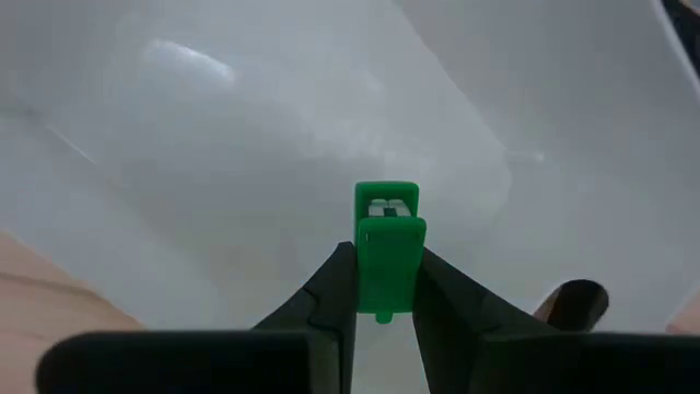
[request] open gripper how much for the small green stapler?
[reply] approx. 0.7 inches
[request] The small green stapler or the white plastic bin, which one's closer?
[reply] the small green stapler
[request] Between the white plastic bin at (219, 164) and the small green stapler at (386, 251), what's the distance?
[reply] approx. 3.3 inches
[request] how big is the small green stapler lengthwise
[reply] approx. 1.6 inches
